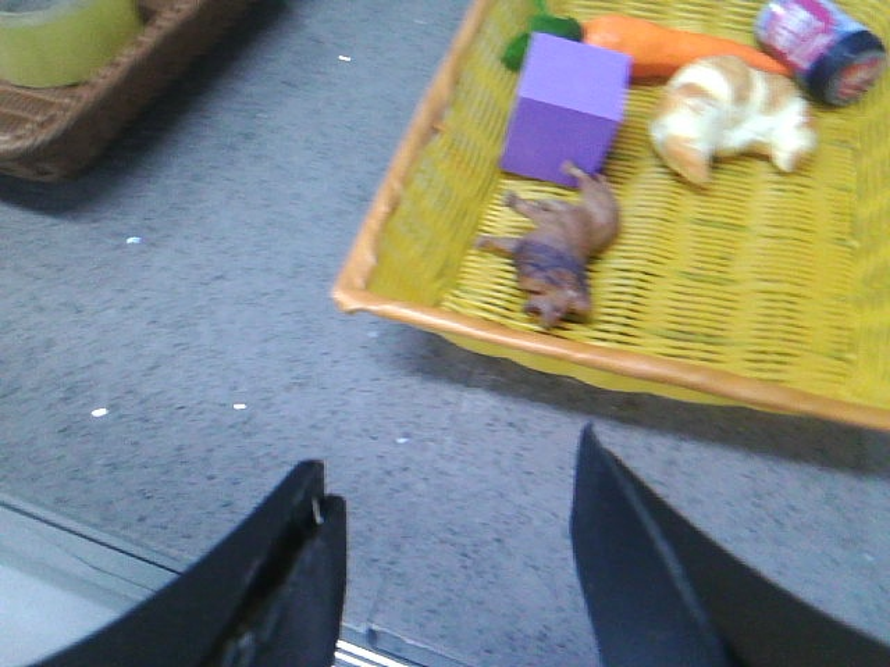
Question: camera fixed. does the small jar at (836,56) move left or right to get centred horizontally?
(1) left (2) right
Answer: (1)

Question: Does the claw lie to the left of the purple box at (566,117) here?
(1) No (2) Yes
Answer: (2)

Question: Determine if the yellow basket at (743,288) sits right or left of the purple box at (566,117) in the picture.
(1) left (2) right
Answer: (2)

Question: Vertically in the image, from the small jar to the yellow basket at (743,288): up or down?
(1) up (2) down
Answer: (2)

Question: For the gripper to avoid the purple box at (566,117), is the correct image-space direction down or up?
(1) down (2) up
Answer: (1)

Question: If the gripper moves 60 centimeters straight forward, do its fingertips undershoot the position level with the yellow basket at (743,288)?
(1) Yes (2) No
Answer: (2)

